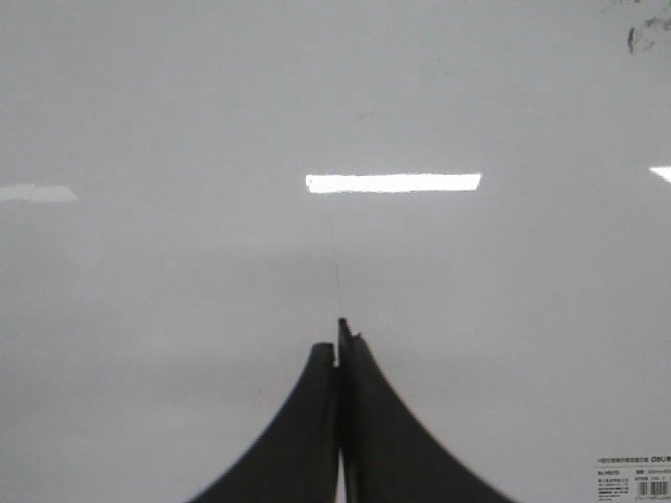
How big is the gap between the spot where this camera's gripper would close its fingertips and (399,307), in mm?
201

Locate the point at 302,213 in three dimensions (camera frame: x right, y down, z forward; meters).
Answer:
(-0.018, -0.016, 0.314)

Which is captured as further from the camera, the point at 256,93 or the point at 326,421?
the point at 256,93

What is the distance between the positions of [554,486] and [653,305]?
0.409 feet

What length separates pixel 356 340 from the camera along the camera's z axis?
0.115m

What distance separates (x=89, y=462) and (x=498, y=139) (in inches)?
12.77

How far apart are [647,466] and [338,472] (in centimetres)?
31.1

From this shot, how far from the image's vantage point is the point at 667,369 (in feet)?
1.013

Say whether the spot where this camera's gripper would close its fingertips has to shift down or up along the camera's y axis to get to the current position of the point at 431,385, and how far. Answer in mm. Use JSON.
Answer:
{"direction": "down", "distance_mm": 57}

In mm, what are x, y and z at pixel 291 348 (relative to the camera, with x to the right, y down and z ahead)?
(-25, 67, 319)

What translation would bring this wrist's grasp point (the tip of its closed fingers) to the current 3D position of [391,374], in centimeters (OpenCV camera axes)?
(3.3, 5.1, 20.0)

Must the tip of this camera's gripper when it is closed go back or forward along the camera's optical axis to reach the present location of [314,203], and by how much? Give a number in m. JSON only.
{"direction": "forward", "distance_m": 0.197}

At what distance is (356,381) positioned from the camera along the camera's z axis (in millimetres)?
93

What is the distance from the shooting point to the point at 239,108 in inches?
12.36

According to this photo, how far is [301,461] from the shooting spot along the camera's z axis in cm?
7.0

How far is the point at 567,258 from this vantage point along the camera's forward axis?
307 millimetres

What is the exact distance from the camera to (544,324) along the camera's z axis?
310 millimetres

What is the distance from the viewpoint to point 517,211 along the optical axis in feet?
1.009

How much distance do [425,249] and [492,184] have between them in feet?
0.181

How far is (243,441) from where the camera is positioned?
1.065 ft

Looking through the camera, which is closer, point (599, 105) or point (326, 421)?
point (326, 421)

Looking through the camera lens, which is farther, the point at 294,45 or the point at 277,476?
the point at 294,45

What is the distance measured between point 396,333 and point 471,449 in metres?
0.084

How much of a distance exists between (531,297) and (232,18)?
0.245 meters

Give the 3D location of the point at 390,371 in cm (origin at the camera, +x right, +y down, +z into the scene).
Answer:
(3.6, 8.1, 31.7)
